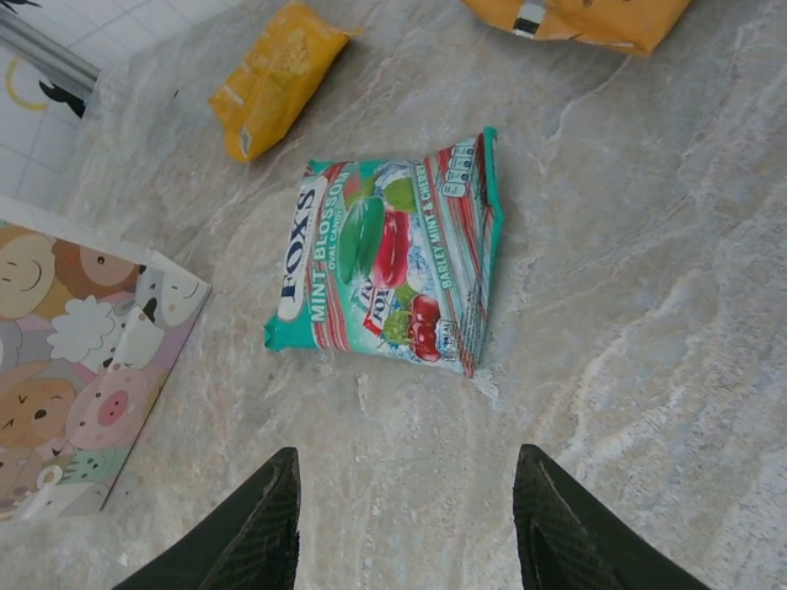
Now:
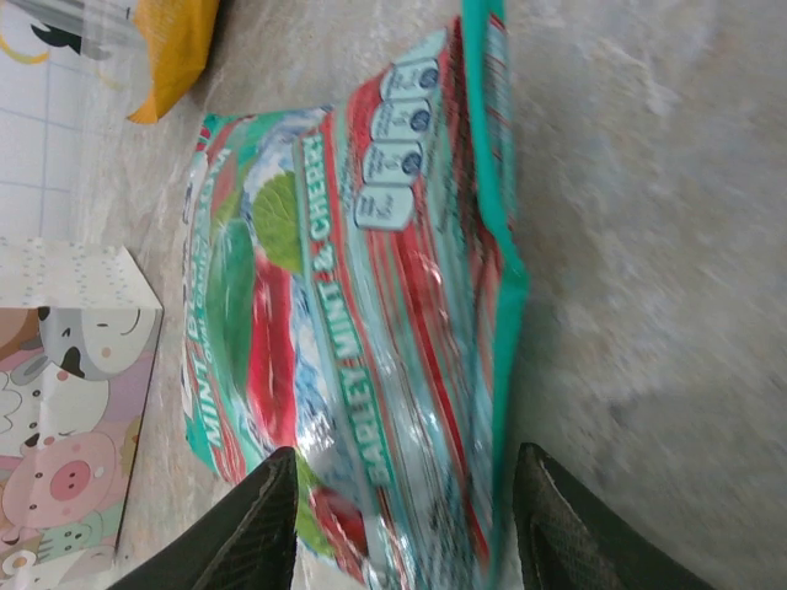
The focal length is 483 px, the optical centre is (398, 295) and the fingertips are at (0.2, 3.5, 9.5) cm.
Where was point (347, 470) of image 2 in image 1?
[431, 286]
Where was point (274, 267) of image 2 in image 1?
[399, 212]
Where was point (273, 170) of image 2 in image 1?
[398, 176]
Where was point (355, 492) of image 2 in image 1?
[435, 294]
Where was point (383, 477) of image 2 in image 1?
[448, 284]
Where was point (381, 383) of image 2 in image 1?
[449, 251]
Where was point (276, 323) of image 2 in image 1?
[399, 233]
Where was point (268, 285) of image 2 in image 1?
[394, 219]
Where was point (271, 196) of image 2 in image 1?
[397, 186]
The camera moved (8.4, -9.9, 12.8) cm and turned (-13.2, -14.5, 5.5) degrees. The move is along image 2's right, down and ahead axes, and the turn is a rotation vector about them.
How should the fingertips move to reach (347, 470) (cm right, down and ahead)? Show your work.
Match in image 1: (431, 286)
Lens distortion: small
Without the rotation = (431, 286) rotated by (13.2, 14.5, -5.5) degrees = (556, 159)
Parallax in y = 159 - 470 = -311 px
Pixels from centre = 159 - 295 = -136 px
Depth = (focal length * move down - pixels from centre * move ahead) / parallax = (483 * (-9.9) - (-136) * 12.8) / (-311) = (-4781.7 - (-1740.8)) / (-311) = -3040.9 / (-311) = 9.8 cm
Right of the camera = (x - centre x) * depth / focal length = (347 - 398) * 9.8 / 483 = -1.0 cm
Down from the camera = (y - centre y) * depth / focal length = (470 - 295) * 9.8 / 483 = 3.6 cm
From the fingertips = (right, down, depth) - fingertips = (-1.0, 3.6, 9.8) - (0.2, 3.5, 9.5) = (-1.2, 0.1, 0.3) cm
If I closed now, would that point be between the fingertips? yes
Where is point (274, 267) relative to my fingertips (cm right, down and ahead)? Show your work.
Match in image 1: (399, 212)
Lens distortion: small
Without the rotation = (399, 212) rotated by (13.2, 14.5, -5.5) degrees = (514, 79)
Parallax in x = 514 - 274 = 240 px
Pixels from centre = 514 - 398 = 116 px
Depth = (focal length * move right - pixels from centre * move ahead) / parallax = (483 * 8.4 - 116 * 12.8) / 240 = (4057.2 - 1484.8) / 240 = 2572.4 / 240 = 10.7 cm
Right of the camera = (x - centre x) * depth / focal length = (274 - 398) * 10.7 / 483 = -2.7 cm
Down from the camera = (y - centre y) * depth / focal length = (267 - 295) * 10.7 / 483 = -0.6 cm
From the fingertips = (right, down, depth) - fingertips = (-2.7, -0.6, 10.7) - (0.2, 3.5, 9.5) = (-2.9, -4.1, 1.2) cm
If I closed now, would that point be between the fingertips? no
